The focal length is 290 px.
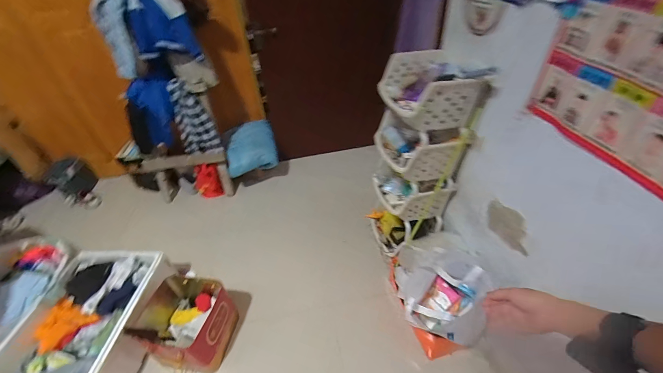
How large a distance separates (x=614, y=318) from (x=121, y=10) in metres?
1.995

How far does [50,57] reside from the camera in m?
1.796

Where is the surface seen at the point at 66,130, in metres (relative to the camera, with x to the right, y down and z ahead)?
(-1.837, -0.386, 2.030)

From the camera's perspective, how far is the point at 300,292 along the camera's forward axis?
1.462m

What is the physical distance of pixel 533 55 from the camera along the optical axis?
840 mm

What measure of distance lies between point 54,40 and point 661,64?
8.651 ft

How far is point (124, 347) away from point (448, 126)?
1.469m

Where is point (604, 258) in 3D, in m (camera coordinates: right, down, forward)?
(0.611, 0.160, 0.657)

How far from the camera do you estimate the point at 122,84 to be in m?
1.930

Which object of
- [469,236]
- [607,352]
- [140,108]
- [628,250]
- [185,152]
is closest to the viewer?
[607,352]

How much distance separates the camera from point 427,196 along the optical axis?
1.209 m

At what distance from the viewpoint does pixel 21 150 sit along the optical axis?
6.291ft

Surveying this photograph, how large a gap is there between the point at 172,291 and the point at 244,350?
41.5cm

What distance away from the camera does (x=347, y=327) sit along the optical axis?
4.410 ft

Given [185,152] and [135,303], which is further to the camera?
[185,152]

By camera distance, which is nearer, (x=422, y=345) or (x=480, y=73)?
(x=480, y=73)

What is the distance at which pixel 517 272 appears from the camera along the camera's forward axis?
0.937 m

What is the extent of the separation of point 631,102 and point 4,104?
295.3 cm

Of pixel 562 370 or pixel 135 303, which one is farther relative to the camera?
pixel 135 303

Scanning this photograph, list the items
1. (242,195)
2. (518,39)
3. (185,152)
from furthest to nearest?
(242,195), (185,152), (518,39)

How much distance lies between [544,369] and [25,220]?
2786 mm

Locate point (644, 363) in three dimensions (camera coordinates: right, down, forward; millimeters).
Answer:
(390, 220, 365)

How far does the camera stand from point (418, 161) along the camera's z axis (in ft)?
3.593
